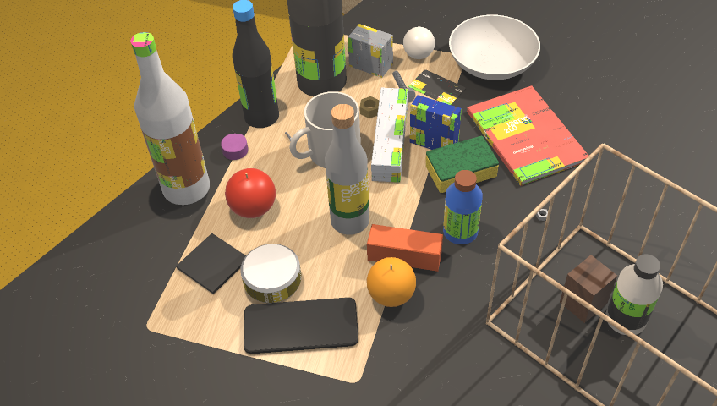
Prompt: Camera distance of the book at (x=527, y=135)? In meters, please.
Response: Around 1.37 meters.

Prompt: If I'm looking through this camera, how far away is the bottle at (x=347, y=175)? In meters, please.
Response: Around 1.17 meters.

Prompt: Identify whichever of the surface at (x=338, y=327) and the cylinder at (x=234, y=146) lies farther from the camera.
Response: The cylinder at (x=234, y=146).

